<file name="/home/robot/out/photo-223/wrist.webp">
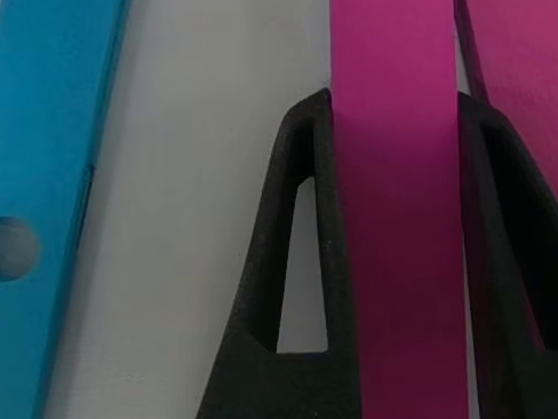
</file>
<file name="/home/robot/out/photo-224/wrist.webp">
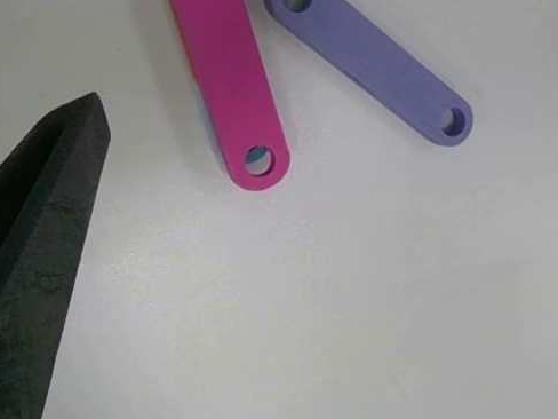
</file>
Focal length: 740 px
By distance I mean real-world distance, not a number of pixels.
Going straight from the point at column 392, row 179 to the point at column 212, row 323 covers 3.1 in.
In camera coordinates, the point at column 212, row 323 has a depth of 9.6 in.
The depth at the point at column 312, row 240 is 9.9 in.
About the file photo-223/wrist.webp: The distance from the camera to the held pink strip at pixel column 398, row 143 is 4.3 in.
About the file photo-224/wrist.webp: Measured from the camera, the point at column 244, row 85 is 8.7 in away.
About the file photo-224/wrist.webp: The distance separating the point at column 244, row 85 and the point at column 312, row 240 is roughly 2.4 in.
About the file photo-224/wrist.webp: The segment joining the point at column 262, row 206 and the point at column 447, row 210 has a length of 2.8 in.
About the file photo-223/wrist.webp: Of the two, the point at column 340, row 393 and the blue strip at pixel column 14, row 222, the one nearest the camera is the point at column 340, row 393.
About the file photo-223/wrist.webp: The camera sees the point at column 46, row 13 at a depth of 4.8 in.
